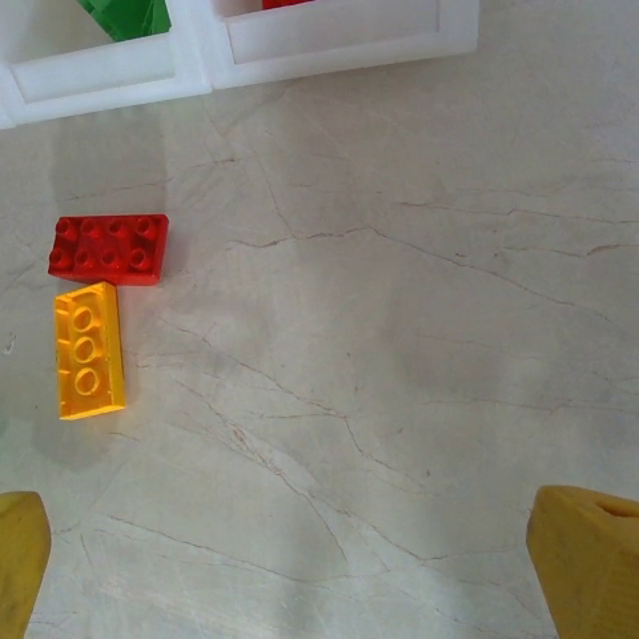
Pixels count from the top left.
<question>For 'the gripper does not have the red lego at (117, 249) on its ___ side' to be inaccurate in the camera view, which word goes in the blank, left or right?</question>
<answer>left</answer>
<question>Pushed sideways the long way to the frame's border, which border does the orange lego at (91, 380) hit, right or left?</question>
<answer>right</answer>
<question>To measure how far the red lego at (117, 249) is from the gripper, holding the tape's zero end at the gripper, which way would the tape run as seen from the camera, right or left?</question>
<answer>left</answer>
